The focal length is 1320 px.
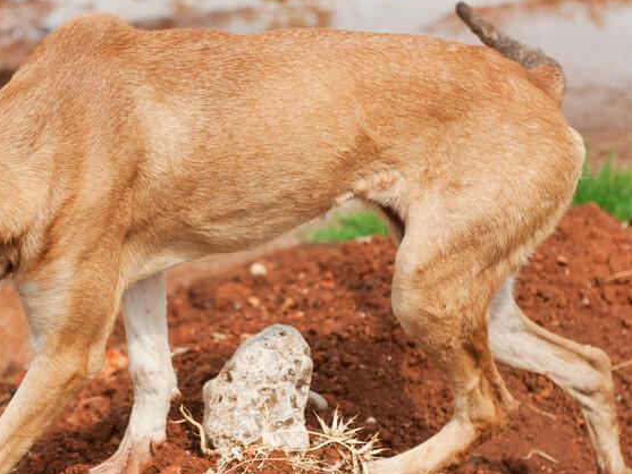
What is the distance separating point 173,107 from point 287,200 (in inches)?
22.7

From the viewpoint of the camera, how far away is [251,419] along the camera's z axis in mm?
5024

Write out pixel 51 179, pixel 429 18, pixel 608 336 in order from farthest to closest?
pixel 429 18
pixel 608 336
pixel 51 179

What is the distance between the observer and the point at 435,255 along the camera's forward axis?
16.5ft

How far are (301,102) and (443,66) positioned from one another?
577mm

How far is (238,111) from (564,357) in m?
1.76

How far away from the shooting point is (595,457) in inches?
234

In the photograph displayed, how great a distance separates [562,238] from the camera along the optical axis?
23.8 ft

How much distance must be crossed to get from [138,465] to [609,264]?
3094 millimetres

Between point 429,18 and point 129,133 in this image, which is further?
point 429,18

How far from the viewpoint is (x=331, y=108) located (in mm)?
5069

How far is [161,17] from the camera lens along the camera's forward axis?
1201 centimetres

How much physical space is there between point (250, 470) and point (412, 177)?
1.27 metres

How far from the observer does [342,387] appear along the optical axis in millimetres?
5941

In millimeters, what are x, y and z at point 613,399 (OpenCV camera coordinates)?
(1227, 677, 5629)

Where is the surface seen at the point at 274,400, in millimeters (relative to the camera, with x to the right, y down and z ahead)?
(-160, 625, 5038)

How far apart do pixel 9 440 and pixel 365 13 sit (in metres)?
8.08

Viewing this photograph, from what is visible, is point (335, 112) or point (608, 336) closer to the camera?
point (335, 112)

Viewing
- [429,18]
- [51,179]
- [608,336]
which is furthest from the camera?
[429,18]

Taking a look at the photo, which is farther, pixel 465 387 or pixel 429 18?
pixel 429 18

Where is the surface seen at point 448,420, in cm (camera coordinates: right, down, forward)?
(59, 82, 600)

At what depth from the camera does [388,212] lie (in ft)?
17.5

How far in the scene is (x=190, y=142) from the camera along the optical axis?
5000mm
